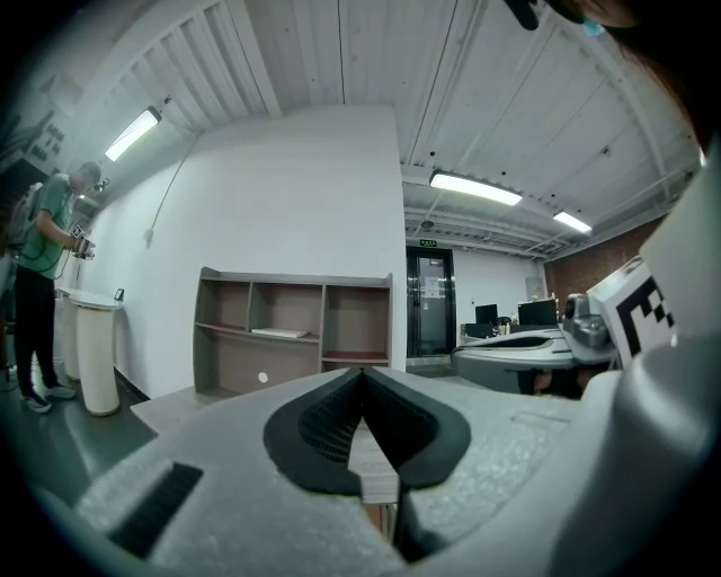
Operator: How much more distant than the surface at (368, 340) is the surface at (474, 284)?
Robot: 2829 mm
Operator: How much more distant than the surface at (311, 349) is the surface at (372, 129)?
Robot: 263 mm
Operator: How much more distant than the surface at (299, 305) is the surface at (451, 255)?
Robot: 2927 mm
